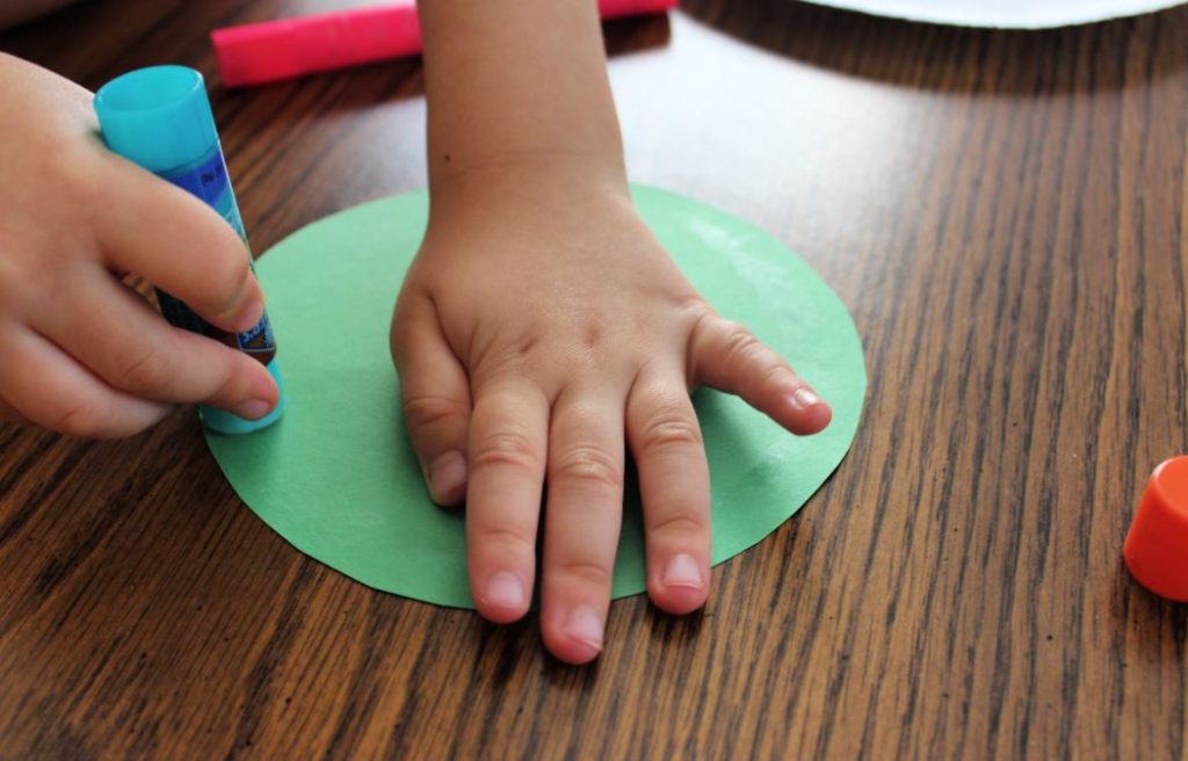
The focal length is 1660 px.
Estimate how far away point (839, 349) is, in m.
0.415
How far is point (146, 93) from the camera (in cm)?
33.8
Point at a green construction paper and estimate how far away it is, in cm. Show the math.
Location: (372, 457)
Edge pixels: (210, 434), (861, 367)
Size in pixels = sqrt((861 - 210)**2 + (434 - 367)**2) = 654 px
Real size ~ 15.7 cm
Depth = focal length * real size / size in pixels = 1660 * 15.7 / 654 = 39.9 cm
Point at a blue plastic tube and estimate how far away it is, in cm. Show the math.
Location: (195, 166)
Edge pixels: (145, 70), (259, 426)
Size in pixels = sqrt((259 - 145)**2 + (426 - 70)**2) = 374 px
Real size ~ 7.6 cm
Depth = focal length * real size / size in pixels = 1660 * 7.6 / 374 = 33.7 cm
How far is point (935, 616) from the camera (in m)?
0.349
